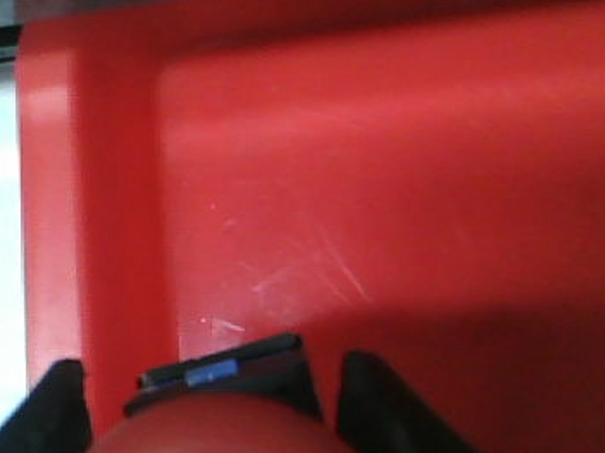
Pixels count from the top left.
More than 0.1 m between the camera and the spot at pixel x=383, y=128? Yes.
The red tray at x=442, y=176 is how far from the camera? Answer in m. Approximately 0.197 m.
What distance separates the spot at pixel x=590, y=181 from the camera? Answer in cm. Approximately 19.6 cm.
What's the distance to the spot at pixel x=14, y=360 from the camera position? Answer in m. Approximately 0.198 m.
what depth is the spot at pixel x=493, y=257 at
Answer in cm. Approximately 19.4 cm.
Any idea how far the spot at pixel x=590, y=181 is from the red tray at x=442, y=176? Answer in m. Approximately 0.032 m.
